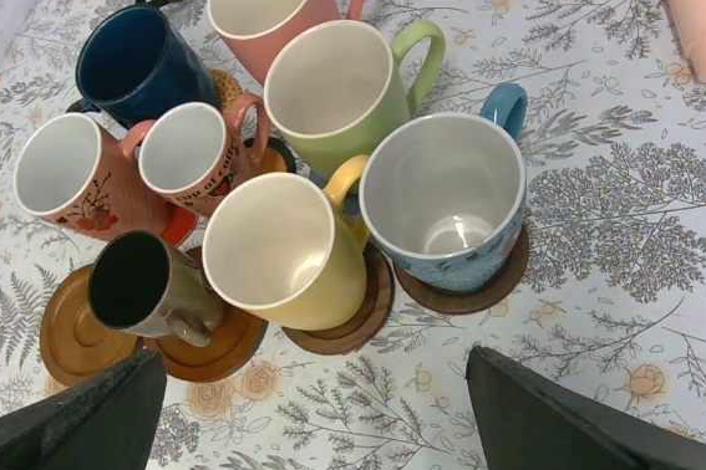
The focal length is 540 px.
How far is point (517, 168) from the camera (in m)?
0.259
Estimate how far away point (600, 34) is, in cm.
37.6
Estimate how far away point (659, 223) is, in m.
0.329
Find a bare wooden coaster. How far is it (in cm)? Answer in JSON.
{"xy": [82, 346], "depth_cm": 45.4}
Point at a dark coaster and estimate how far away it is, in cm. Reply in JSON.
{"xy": [201, 364], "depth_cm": 40.6}
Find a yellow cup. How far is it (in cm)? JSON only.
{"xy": [280, 244], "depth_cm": 36.2}
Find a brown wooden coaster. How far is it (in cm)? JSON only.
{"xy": [450, 302], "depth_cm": 35.6}
